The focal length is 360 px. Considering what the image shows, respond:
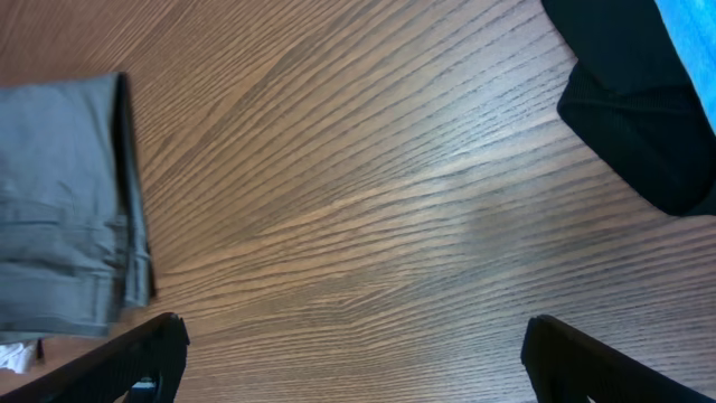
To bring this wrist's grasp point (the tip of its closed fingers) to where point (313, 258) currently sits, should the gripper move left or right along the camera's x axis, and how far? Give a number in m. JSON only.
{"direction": "left", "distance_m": 0.032}

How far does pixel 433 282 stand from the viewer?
0.816 ft

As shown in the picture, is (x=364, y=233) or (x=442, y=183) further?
(x=364, y=233)

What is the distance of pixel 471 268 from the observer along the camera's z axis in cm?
23.6

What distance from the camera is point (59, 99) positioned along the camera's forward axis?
1.332 feet

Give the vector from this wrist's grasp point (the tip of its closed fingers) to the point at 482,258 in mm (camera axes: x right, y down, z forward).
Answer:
(82, 2, 137)

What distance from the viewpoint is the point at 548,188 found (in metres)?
0.209

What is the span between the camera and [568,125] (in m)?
0.197

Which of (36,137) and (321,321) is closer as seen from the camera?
(321,321)

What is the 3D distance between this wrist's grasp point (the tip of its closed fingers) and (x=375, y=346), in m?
0.198

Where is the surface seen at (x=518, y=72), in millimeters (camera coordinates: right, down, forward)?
(94, -74, 208)

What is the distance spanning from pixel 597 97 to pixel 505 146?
52mm

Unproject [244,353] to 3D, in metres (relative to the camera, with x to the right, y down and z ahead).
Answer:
(-0.104, 0.145, 0.342)

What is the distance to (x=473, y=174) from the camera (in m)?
0.227

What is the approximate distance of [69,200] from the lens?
42.3cm

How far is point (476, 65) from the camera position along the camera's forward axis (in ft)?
0.714

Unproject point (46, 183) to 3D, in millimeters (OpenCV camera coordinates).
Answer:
(-373, -20, 435)

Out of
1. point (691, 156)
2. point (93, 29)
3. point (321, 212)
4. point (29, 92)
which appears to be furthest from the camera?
point (29, 92)

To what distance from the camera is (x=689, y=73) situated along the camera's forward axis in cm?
16.1

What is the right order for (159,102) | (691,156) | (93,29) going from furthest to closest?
(93,29) → (159,102) → (691,156)

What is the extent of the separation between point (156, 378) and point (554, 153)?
212 millimetres

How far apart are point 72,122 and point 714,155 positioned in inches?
21.36

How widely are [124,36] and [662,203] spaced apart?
451 millimetres

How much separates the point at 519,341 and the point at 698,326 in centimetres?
8.8

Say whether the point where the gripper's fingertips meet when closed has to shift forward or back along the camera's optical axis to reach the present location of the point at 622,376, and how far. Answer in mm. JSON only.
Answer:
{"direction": "back", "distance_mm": 33}

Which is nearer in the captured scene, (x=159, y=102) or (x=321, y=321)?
(x=321, y=321)

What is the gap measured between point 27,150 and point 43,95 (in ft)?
0.247
